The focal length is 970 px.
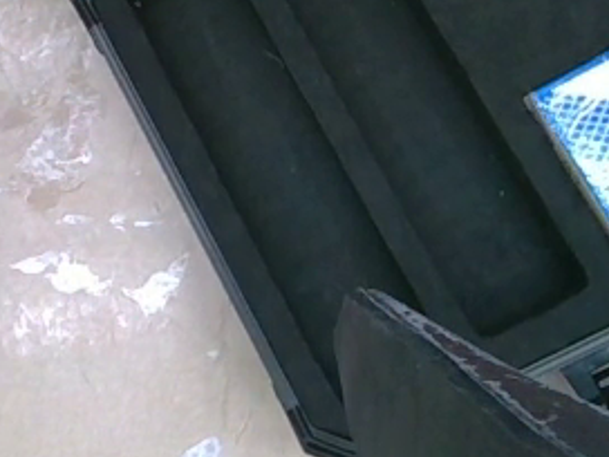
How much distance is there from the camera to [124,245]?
0.40 meters

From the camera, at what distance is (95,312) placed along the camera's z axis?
40.1cm

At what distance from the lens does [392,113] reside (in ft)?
1.22

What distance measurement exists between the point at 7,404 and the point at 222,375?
9.2 cm

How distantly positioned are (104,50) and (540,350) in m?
0.18

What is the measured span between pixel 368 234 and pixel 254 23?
90mm

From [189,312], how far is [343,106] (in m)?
0.11

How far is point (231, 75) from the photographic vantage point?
0.38 meters

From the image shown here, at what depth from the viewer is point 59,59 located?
1.326 ft

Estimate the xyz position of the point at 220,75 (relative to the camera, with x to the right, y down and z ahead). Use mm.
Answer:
(-33, -60, 375)

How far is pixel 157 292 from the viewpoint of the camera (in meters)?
0.40

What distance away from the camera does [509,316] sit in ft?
1.18

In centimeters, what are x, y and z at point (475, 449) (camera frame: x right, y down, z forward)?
(1.6, 2.1, 10.3)

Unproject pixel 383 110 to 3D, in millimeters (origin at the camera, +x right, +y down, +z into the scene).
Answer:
(28, -44, 372)

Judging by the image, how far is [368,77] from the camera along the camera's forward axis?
0.37 meters

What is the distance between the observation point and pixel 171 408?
400 millimetres
